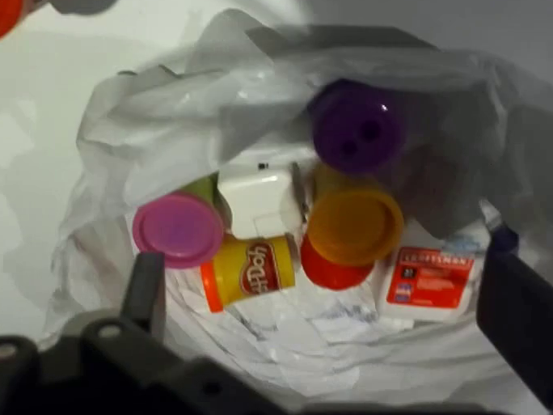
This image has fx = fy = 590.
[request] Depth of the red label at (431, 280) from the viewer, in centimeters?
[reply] 37.2 centimeters
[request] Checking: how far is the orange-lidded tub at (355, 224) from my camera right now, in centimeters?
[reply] 33.0 centimeters
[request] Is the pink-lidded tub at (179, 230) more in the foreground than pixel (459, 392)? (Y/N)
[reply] Y
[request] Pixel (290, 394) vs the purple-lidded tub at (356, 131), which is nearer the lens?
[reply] the purple-lidded tub at (356, 131)
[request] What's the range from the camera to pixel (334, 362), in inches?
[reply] 17.1 inches
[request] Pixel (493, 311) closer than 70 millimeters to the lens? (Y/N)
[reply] N
